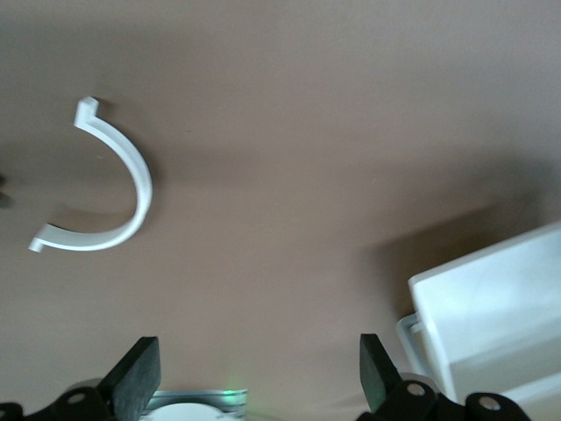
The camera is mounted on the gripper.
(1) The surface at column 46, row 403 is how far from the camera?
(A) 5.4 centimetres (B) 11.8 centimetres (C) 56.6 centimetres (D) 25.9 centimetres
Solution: C
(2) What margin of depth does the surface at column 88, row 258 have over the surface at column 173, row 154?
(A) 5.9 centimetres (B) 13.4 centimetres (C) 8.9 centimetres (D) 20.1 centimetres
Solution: A
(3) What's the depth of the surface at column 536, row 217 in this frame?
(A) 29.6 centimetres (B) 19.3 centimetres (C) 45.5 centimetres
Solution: C
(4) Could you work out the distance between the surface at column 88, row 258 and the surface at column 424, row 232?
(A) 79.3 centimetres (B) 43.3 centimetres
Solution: B
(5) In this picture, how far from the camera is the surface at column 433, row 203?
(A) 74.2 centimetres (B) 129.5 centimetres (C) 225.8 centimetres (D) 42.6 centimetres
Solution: D
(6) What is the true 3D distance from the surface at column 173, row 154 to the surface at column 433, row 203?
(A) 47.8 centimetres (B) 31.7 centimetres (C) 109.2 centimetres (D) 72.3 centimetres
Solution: B
